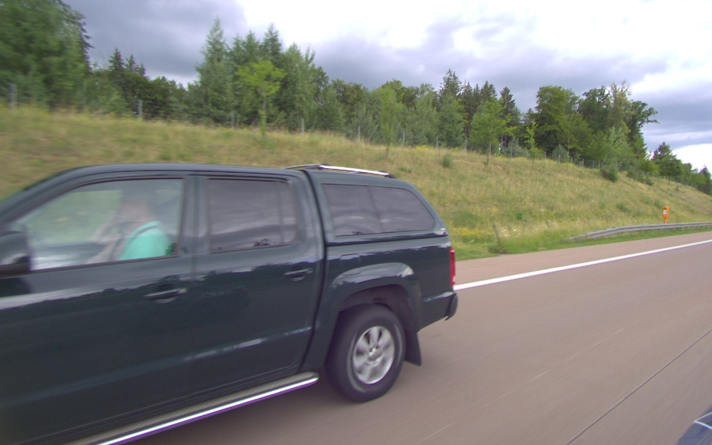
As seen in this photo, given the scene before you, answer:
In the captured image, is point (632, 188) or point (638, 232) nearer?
point (638, 232)

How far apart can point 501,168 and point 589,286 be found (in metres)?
30.6

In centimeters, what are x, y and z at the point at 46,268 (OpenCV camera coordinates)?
(-154, 22, 217)

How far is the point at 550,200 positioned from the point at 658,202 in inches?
1202

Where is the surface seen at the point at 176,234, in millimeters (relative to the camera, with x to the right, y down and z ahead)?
(-1037, 67, 2500)

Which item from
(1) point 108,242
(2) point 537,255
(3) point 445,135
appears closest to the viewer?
(1) point 108,242

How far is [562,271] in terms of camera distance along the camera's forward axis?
10.5 meters

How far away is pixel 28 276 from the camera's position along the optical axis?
84.9 inches

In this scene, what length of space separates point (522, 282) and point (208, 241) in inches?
304

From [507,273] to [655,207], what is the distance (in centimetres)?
4946

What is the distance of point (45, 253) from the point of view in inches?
94.7

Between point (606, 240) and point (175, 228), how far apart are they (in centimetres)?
2264

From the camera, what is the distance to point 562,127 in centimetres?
7265

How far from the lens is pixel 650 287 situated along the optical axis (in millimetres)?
8335

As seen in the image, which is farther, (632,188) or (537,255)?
(632,188)

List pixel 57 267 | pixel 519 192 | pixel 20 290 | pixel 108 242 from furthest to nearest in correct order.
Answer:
pixel 519 192, pixel 108 242, pixel 57 267, pixel 20 290

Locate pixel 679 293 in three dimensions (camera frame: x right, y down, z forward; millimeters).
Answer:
(5865, 1231, 7685)

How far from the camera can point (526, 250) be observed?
52.4 ft

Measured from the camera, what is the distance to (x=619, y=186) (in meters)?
53.8

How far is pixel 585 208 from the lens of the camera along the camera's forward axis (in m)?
34.0

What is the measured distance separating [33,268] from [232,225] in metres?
0.97

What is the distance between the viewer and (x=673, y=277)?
9.47m

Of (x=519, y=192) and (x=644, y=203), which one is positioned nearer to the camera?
(x=519, y=192)
